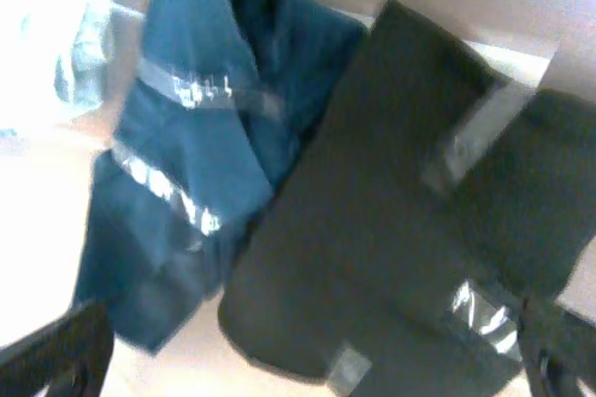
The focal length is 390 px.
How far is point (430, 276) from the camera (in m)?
0.164
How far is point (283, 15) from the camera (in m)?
0.180
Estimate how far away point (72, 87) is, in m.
0.327
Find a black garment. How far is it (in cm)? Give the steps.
Pixel: (367, 248)
Endpoints: (301, 160), (532, 290)
Size in the image = √((532 - 301)² + (290 - 160)²) = 265 px
Real size ≈ 11.0 cm
Depth = focal length × real size / size in the image = 390 × 11.0 / 265 = 16.2 cm
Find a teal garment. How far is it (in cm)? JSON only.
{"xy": [234, 29], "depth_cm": 17.5}
